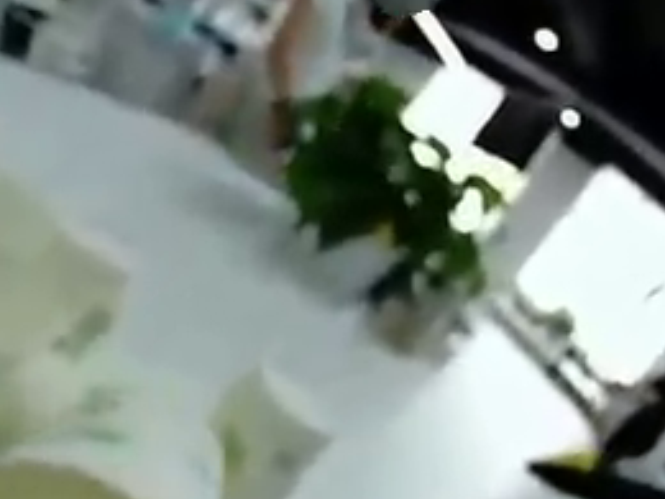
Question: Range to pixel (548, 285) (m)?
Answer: around 5.061 meters

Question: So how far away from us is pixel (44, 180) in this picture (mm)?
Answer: around 497 millimeters

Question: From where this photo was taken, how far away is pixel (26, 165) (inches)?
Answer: around 19.8 inches

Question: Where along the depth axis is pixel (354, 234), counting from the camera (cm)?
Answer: around 76.2 centimeters

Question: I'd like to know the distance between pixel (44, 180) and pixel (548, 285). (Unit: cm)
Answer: around 517.6 centimeters

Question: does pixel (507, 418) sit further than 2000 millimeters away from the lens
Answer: no

